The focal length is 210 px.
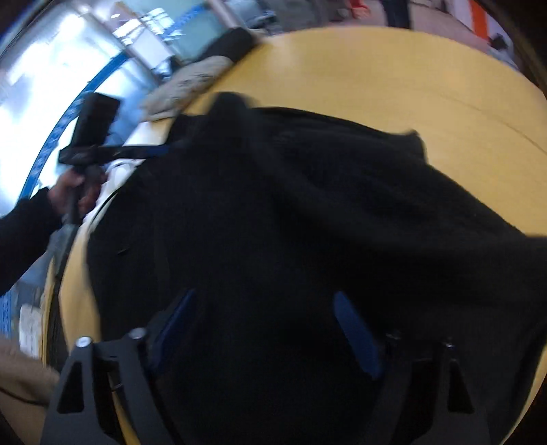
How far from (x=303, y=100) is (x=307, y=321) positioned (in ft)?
1.046

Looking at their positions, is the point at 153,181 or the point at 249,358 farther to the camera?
the point at 153,181

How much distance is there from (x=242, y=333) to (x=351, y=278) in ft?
0.285

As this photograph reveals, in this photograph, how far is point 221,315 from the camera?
150mm

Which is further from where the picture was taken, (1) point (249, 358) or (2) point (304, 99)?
(2) point (304, 99)

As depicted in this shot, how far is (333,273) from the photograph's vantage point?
14.2cm

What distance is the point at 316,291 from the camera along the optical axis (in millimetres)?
139

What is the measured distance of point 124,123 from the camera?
1.203 meters

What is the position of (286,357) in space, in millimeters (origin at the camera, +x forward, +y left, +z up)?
(122, -14, -81)

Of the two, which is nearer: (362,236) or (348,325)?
(348,325)

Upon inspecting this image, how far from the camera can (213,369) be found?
0.128 m

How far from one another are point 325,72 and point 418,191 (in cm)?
32.9

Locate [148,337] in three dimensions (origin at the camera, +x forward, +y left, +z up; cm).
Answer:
(7.4, 5.0, -4.4)

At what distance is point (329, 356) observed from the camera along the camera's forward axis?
0.112m

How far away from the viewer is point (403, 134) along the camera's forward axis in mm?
184

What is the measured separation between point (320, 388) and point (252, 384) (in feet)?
0.152

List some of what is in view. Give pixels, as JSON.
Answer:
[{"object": "garment", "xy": [308, 212]}]

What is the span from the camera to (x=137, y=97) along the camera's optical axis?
1.164 metres
